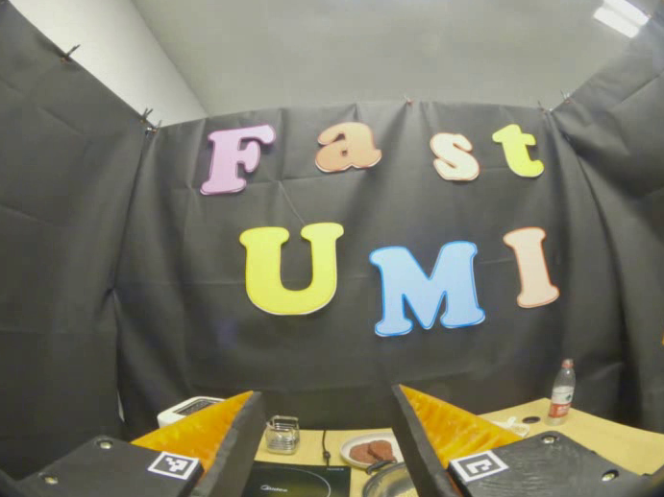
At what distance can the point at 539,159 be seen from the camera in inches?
42.47

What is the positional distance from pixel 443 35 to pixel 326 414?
2978 mm

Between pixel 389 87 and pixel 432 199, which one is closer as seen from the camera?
pixel 432 199

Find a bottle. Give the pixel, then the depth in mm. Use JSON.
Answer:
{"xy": [560, 389], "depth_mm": 565}

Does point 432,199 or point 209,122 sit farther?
point 209,122

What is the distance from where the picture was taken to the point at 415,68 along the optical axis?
2252 mm

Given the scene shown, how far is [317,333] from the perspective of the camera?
37.57 inches

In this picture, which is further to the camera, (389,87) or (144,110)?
(389,87)

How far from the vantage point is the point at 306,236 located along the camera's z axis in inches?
40.86

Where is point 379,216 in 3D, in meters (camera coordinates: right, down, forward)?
(0.165, -0.127, 1.059)

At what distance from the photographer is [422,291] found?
971 millimetres

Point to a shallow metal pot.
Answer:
[389,489]

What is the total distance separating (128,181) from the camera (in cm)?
113.1

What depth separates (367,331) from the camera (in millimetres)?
950

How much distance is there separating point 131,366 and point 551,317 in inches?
61.35

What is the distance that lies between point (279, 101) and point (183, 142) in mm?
1857

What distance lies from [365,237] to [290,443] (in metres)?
0.779

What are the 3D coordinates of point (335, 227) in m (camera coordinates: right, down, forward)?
(0.013, -0.080, 1.043)

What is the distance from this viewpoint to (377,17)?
179.6cm
